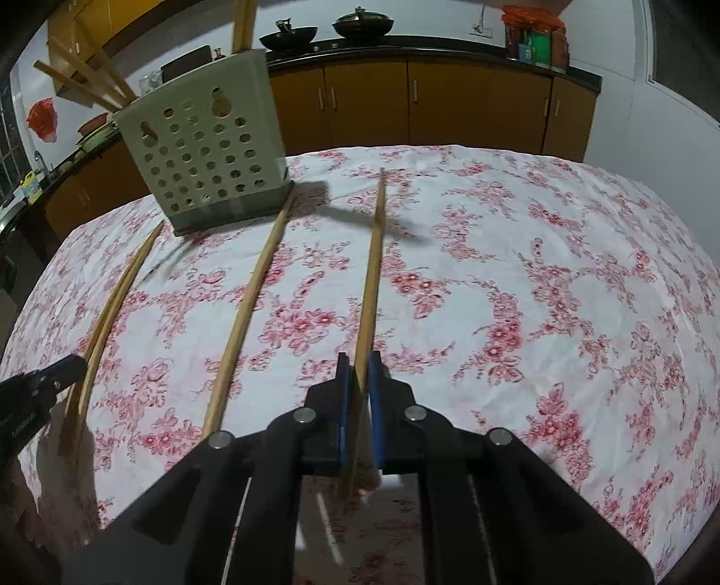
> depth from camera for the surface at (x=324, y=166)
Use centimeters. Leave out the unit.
28.9
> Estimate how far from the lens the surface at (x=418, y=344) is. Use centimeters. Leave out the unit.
14.0
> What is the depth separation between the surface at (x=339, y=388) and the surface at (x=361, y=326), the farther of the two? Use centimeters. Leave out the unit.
6.0
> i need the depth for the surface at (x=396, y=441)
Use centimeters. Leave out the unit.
6.7
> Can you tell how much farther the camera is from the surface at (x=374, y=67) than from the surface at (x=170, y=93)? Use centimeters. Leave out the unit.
81.8
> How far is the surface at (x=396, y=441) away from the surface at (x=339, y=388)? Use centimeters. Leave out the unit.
2.9
